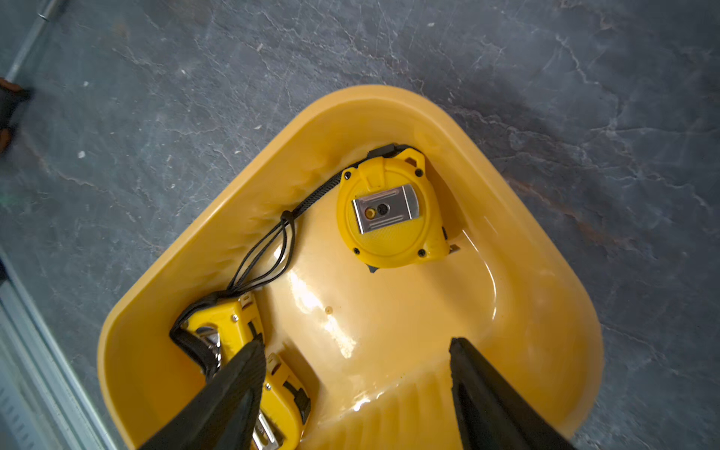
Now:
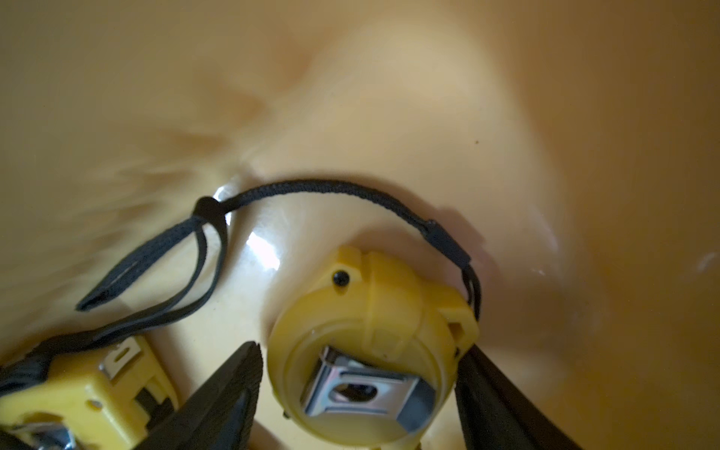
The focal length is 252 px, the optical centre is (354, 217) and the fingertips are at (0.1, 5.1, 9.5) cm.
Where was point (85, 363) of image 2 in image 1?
[231, 299]
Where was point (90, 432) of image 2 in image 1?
[228, 337]
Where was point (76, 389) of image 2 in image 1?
[227, 309]
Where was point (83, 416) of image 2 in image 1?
[227, 326]
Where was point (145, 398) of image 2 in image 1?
[251, 326]
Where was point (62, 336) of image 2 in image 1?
[219, 291]
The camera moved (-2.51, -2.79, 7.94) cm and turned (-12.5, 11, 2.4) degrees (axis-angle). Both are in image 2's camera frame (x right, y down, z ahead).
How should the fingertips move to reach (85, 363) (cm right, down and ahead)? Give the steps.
In image 1: (231, 299)
Lens distortion: small
Corrected for the turn = (231, 299) rotated by (12.5, -11, -2.4) degrees = (175, 254)
Disparity in y = 254 - 363 = -109 px
Pixels from centre = 254 - 217 = 37 px
Depth = (focal length * move down - pixels from centre * move ahead) / disparity = (252 * (-2.79) - 37 * 7.94) / (-109) = (-703.08 - 293.78) / (-109) = -996.86 / (-109) = 9.1 cm
Right of the camera ≈ -9.7 cm
Down from the camera ≈ 5.0 cm
Offset = (right, down, depth) - fingertips = (-9.7, 5.0, 9.1) - (0.1, 5.1, 9.5) = (-9.8, -0.1, -0.4) cm
Between the fingers? no
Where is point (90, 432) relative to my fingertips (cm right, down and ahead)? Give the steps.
In image 1: (228, 337)
Lens distortion: small
Corrected for the turn = (228, 337) rotated by (12.5, -11, -2.4) degrees = (179, 291)
Disparity in y = 291 - 432 = -141 px
Pixels from centre = 291 - 217 = 74 px
Depth = (focal length * move down - pixels from centre * move ahead) / disparity = (252 * (-2.79) - 74 * 7.94) / (-141) = (-703.08 - 587.56) / (-141) = -1290.64 / (-141) = 9.2 cm
Right of the camera ≈ -9.7 cm
Down from the camera ≈ 7.3 cm
Offset = (right, down, depth) - fingertips = (-9.7, 7.3, 9.2) - (0.1, 5.1, 9.5) = (-9.8, 2.2, -0.3) cm
Between the fingers? no
